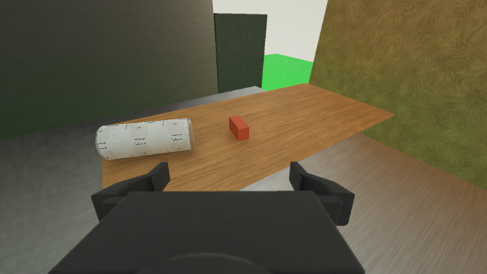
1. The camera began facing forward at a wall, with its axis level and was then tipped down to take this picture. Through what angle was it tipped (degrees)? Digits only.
33
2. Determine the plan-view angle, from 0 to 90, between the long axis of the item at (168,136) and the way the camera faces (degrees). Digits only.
75
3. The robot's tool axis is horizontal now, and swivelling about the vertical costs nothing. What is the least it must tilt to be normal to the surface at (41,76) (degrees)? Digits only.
0
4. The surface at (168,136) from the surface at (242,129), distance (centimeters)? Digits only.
12.4
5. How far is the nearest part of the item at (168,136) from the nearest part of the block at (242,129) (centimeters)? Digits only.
7.4
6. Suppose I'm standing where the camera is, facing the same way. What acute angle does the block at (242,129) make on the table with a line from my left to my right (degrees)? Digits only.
66
